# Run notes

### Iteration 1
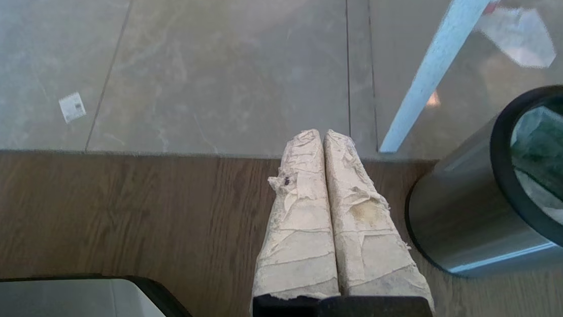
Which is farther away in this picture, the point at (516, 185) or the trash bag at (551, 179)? trash bag at (551, 179)
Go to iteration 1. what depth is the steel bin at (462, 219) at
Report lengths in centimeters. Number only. 48.1
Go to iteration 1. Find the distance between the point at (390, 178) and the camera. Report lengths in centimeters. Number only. 72.1

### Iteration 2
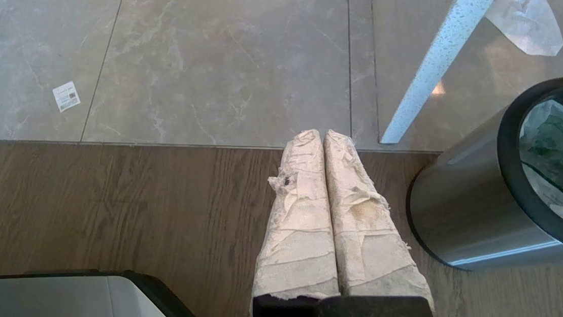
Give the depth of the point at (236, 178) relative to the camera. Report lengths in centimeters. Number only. 72.5
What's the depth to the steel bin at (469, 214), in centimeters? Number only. 46.2
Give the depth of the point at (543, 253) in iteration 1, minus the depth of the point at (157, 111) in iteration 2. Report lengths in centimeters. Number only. -41.3

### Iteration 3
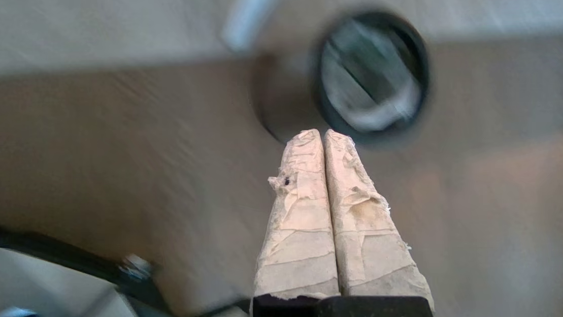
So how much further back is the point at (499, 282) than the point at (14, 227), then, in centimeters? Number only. 43.5
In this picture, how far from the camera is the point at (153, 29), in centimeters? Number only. 71.0
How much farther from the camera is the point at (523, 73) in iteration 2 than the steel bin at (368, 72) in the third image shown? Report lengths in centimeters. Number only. 16.9
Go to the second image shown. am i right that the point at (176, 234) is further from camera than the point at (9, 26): no

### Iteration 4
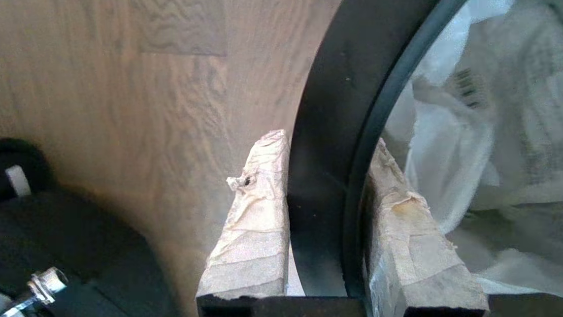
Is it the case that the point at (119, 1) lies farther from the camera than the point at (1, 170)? no

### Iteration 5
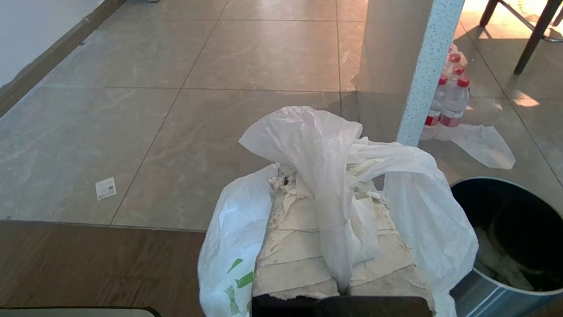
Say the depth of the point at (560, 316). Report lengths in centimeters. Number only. 67.3
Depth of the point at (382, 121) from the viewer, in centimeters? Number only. 72.9
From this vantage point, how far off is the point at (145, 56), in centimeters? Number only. 150.8
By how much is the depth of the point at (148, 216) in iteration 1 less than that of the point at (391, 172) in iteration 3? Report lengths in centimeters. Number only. 20.7
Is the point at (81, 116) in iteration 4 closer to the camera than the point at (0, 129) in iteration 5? yes
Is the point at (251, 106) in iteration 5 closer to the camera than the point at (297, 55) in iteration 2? no
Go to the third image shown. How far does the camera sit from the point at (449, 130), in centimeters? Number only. 98.6
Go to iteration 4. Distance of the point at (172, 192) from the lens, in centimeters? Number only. 56.6
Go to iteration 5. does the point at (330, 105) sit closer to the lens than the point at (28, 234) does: no
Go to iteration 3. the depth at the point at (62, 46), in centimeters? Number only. 66.2
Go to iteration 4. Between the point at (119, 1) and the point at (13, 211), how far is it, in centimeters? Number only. 31.6
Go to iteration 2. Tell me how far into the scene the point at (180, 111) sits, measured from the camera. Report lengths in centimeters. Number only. 79.1
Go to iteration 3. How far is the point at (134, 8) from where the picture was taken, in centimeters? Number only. 69.7
